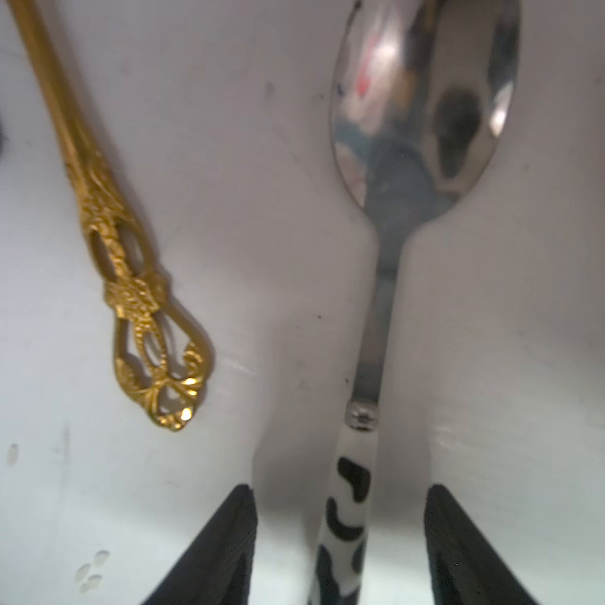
What is the depth gap between the gripper fingertips and the silver spoon seen at (425, 73), along the approach direction only?
Answer: 2.6 centimetres
Up or down, going by the wrist camera, to point the end effector at the silver spoon seen at (425, 73)?
Answer: up
From the jaws, how far left or right is the silver spoon seen at (425, 73)?
Answer: right by 1.8 centimetres
